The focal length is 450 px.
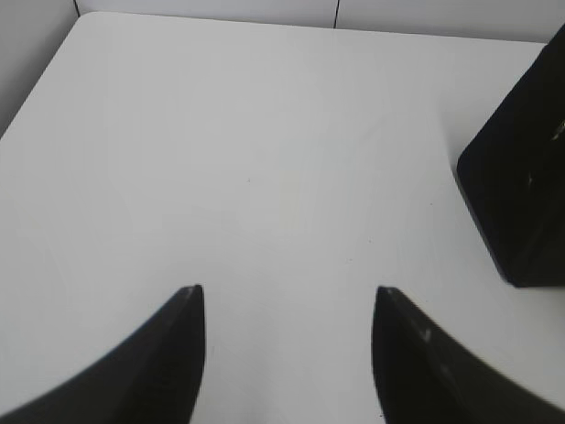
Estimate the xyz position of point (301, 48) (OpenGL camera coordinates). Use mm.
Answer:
(26, 218, -598)

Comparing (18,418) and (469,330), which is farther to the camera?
(469,330)

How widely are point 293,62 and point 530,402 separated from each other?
0.551m

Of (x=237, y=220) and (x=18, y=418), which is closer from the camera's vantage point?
(x=18, y=418)

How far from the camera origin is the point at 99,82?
1.678ft

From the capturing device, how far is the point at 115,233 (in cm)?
37.7

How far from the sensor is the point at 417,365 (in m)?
0.086

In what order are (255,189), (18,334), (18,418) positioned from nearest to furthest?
1. (18,418)
2. (18,334)
3. (255,189)

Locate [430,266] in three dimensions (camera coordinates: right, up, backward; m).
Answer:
(0.125, -0.045, -0.384)

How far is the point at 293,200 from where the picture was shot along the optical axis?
1.377ft

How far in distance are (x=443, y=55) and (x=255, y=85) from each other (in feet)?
0.896

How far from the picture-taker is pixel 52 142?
44.2 cm

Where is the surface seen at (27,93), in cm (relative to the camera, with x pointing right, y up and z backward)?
(-30.0, 14.0, -53.1)

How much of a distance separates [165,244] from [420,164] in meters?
0.269

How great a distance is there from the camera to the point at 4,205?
0.386m

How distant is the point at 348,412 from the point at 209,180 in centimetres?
23.2

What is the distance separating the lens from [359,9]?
2.099 ft

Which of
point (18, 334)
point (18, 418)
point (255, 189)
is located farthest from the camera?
point (255, 189)

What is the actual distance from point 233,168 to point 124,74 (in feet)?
0.656

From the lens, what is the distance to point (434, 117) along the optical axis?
0.523 meters

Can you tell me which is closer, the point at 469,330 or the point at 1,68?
the point at 469,330

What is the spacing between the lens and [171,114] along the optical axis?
48.6 centimetres

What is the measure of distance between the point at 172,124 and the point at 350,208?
20.9cm
